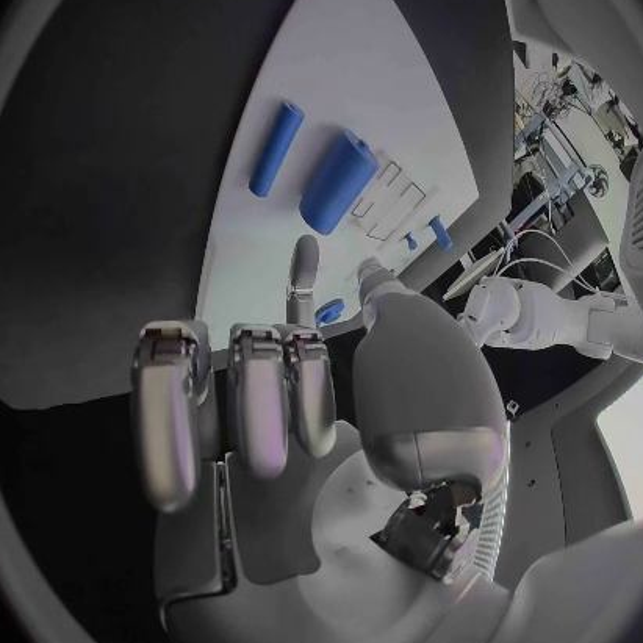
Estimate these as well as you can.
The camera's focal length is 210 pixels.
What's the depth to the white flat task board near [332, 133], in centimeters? 11.9 centimeters
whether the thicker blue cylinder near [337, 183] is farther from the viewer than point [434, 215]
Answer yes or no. no
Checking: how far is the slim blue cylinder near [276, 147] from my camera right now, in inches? 3.9 inches
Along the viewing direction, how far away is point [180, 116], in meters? 0.073 meters
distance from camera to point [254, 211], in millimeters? 145 millimeters
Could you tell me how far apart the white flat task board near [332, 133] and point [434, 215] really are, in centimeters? 21.4 centimeters
